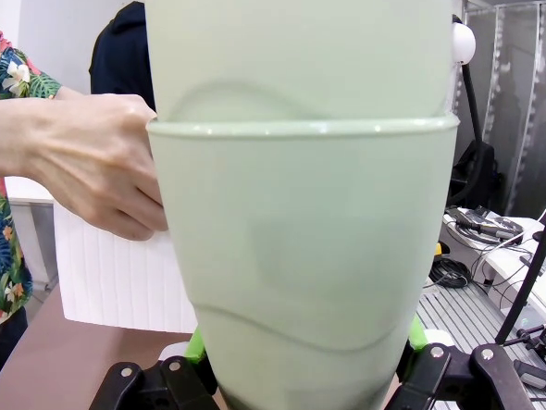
What's the camera's distance to the spot at pixel (462,393)? A rough figure will do.
Answer:
8 centimeters
distance the spot at pixel (50,46) and the spot at pixel (443,57)
A rough figure will do.
Answer:
229 centimeters
What's the camera depth reading for the spot at pixel (503,277)? A rough figure will do.
Answer:
80 centimeters
Compute the depth of the spot at pixel (244,108) in camera coordinates. A rough figure will do.
Answer:
6 centimeters
Check whether the distance from the camera to the spot at pixel (442,232) exceeds 150 centimeters. True or false?
Answer:
false
